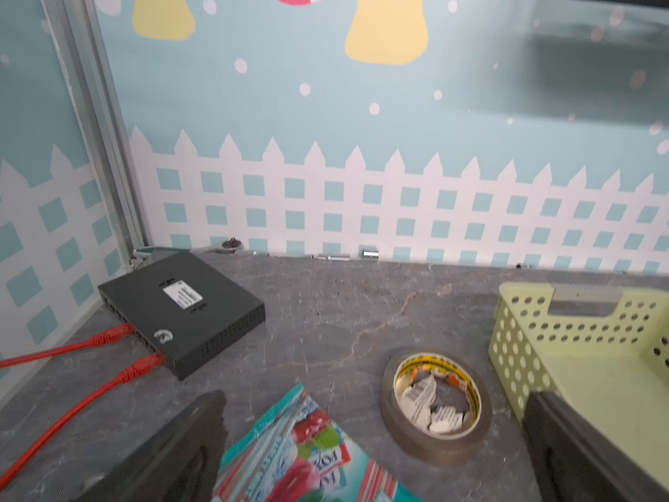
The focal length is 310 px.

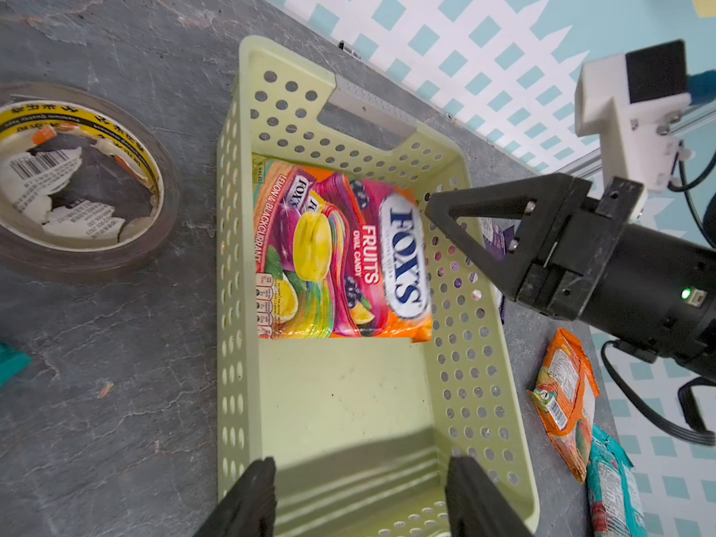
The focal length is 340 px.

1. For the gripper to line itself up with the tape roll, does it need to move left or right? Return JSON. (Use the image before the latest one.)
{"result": "right"}
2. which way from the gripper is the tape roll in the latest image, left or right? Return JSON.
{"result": "left"}
